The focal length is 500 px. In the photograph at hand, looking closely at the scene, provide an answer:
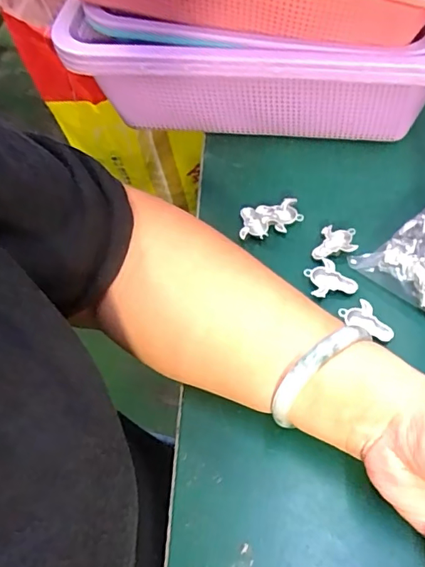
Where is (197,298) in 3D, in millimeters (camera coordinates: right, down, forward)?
(-6, 9, 268)

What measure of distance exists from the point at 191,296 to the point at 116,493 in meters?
0.107

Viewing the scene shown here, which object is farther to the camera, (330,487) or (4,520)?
(330,487)

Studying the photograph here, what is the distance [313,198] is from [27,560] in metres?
0.302

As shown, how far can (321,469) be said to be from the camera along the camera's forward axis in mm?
269

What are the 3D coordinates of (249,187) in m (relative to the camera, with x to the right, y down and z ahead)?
(0.031, -0.074, 0.395)

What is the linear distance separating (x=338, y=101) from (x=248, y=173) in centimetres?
8.8

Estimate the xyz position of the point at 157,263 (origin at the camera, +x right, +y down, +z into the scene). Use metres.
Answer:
(-0.028, -0.010, 0.277)

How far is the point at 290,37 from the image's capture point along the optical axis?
35.4cm

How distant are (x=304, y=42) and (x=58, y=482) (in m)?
0.314

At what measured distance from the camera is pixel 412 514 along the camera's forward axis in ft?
0.699

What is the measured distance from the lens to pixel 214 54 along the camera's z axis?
1.157ft

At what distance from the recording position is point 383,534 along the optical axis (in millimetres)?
245

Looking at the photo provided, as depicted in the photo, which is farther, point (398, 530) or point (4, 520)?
point (398, 530)

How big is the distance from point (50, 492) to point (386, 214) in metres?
0.296

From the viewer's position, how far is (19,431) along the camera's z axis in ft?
0.598

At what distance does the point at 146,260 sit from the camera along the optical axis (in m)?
0.277

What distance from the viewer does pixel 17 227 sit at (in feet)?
0.734

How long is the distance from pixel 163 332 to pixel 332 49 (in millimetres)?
226

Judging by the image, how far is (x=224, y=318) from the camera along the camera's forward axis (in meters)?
0.262
